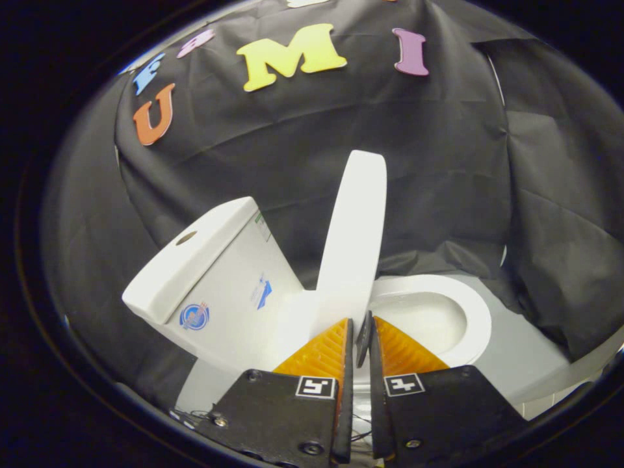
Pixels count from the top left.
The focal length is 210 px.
Of point 313,247 and point 194,280, the one sitting further away is point 313,247.
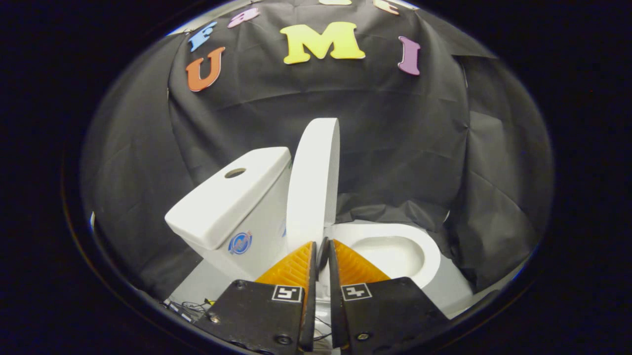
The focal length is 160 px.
Of the round blue sticker at 240,243 and the small square black-and-white marker tag at 287,294, the one sitting further away is the round blue sticker.
